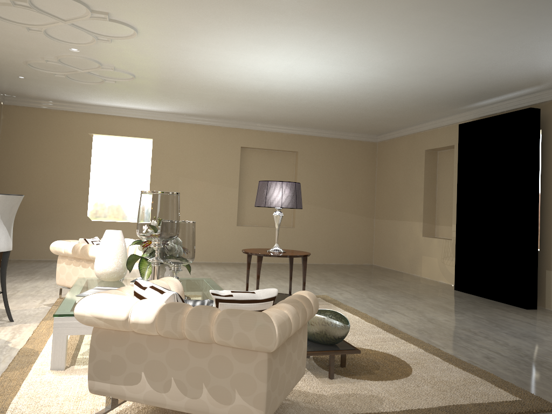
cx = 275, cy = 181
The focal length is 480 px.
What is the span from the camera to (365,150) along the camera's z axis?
8.73 metres

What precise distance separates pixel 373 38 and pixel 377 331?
2358mm

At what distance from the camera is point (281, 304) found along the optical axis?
1.87 meters

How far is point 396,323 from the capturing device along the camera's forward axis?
4.06m

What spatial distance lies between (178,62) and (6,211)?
2.27 meters

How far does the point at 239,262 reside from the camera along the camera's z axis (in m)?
7.96

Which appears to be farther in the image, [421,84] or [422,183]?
[422,183]

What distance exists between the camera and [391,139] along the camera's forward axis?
8.36 m

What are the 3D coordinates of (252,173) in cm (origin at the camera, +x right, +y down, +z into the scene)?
(-40, -14, 824)

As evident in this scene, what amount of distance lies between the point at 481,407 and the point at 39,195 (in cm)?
665

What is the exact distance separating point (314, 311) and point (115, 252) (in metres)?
2.03

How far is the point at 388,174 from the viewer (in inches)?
330

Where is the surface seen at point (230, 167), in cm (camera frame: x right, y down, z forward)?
(-75, -23, 798)

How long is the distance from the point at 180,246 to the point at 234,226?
16.3ft

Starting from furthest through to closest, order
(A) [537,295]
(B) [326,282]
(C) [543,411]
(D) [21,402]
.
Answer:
(B) [326,282], (A) [537,295], (C) [543,411], (D) [21,402]

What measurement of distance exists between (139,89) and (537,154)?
15.6 feet

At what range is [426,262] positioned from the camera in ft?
23.5

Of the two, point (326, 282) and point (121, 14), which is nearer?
point (121, 14)

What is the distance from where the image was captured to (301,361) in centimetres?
212

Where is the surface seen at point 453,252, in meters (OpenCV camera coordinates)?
(2.44, 0.97, 6.59)

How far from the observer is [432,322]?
13.8 feet

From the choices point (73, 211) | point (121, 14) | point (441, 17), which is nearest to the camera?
point (441, 17)

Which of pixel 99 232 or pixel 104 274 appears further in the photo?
pixel 99 232
